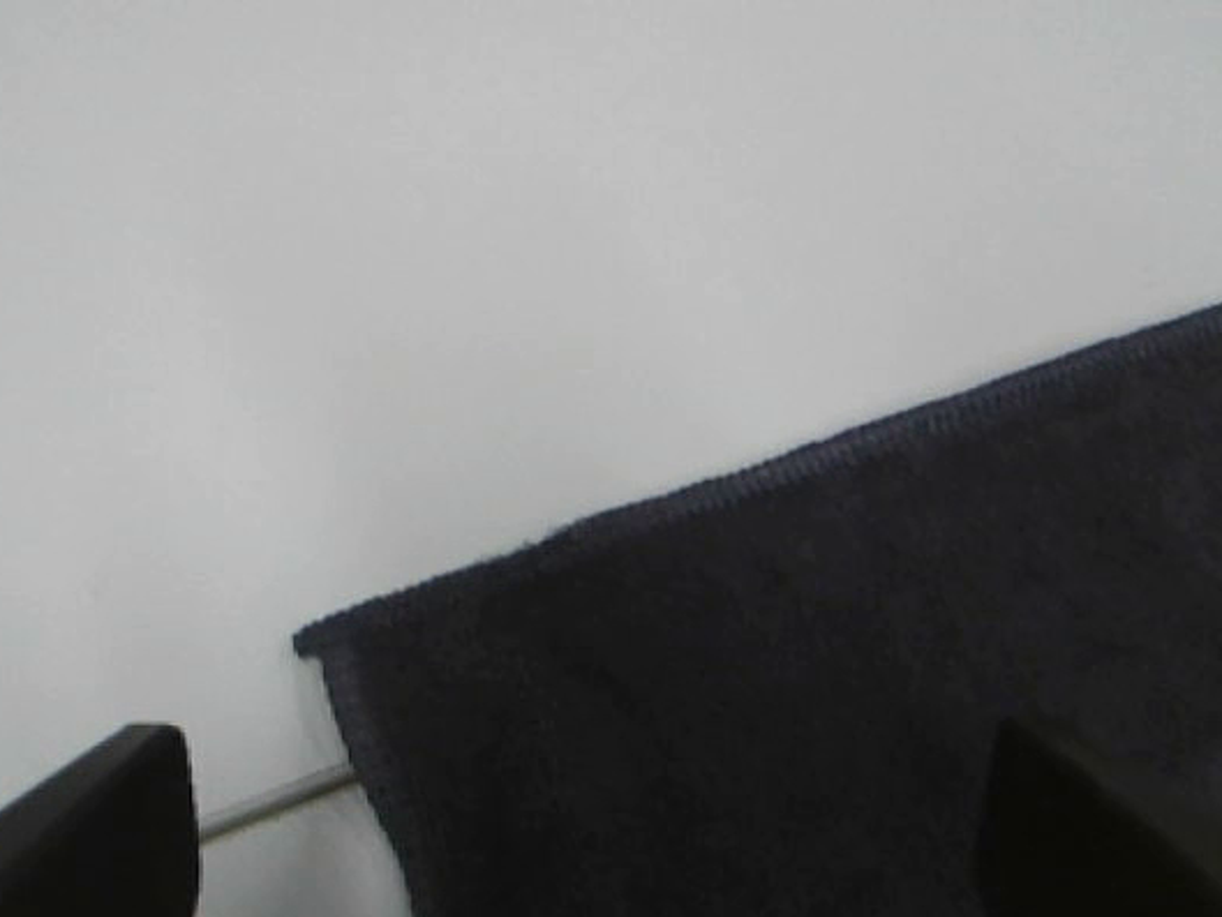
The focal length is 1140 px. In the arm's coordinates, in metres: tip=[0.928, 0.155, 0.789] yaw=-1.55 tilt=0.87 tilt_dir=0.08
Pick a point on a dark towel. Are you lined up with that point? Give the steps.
Dark towel: at (673, 744)
Where the gripper would land if it went straight down: (605, 913)
Error right in the image: about 0.012 m
Error up in the image: about 0.027 m
Image right, in the arm's axes = (cos(yaw), sin(yaw)) = (cos(-1.55), sin(-1.55)) = (0.021, -1.000)
Image up, in the arm's axes = (-sin(yaw), cos(yaw)) = (1.000, 0.021)
Move = error right * image right + error up * image up = 0.012 * (0.021, -1.000) + 0.027 * (1.000, 0.021) = (0.027, -0.011) m
Goal = tip + move = (0.928, 0.155) + (0.027, -0.011) = (0.955, 0.144) m
Distance to move = sqrt(0.027^2 + (-0.011)^2) = 0.029 m
Lined up (within 0.02 m)? 0.029 >= 0.02, so no
